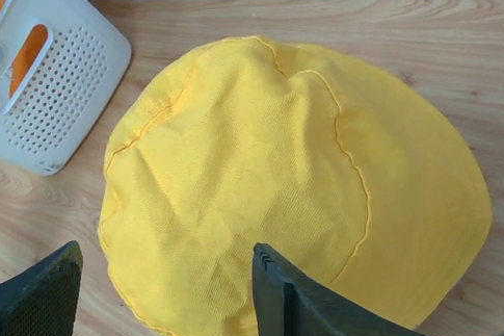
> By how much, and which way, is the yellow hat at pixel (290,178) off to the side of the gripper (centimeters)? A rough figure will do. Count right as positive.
+5
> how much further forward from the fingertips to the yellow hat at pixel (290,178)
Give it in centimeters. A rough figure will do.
4
